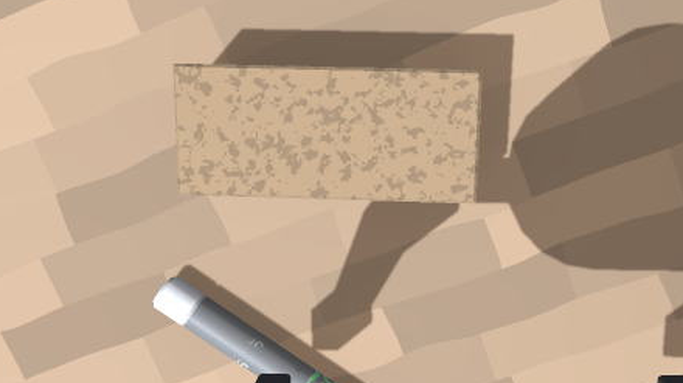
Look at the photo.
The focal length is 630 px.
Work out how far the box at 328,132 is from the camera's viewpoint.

I'd estimate 15.2 cm.

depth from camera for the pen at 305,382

It's roughly 18.1 cm from the lens.

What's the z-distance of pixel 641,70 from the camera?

Around 16.4 cm.

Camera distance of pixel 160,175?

Roughly 18.7 cm.

